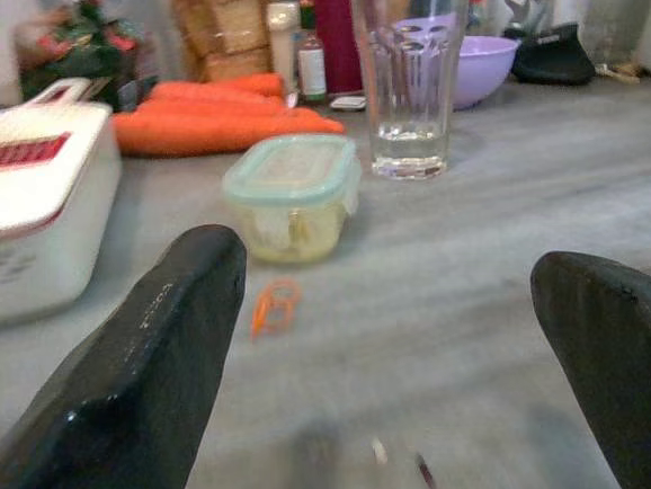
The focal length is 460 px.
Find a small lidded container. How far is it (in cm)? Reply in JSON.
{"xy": [294, 195], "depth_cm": 21.9}
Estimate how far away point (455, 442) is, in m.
0.14
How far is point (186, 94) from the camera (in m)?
0.45
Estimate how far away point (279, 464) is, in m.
0.14
